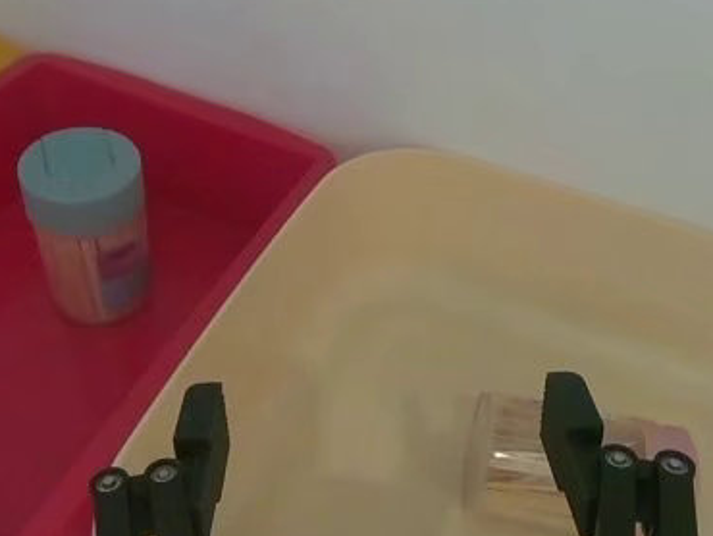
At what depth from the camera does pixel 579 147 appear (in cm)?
33.2

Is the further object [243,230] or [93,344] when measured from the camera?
[243,230]

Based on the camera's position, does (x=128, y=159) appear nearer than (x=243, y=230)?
Yes

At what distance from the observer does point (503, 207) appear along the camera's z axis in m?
0.351

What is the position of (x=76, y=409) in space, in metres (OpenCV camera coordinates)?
(-0.119, 0.060, 0.322)

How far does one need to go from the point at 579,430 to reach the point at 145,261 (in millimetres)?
236

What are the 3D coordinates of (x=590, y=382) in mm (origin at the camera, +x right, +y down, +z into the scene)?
(111, 54, 361)

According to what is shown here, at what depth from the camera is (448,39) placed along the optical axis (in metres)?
0.323

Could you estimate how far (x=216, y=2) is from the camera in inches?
13.83

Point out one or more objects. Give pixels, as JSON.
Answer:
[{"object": "clear jar", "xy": [532, 457]}]

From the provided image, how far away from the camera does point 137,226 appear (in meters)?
0.322

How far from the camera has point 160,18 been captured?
1.201 feet

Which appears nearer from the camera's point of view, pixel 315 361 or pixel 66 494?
pixel 66 494

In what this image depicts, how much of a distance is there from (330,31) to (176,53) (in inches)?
3.37

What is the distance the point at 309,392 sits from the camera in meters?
0.341

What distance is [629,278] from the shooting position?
1.157 ft

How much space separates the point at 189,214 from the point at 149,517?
274mm

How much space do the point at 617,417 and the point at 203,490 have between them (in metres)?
0.250
